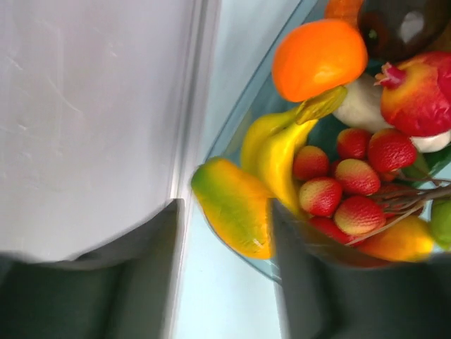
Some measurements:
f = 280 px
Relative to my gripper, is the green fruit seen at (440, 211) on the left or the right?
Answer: Pretty sure it's right.
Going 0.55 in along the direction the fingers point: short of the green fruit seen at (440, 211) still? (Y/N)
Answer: Y
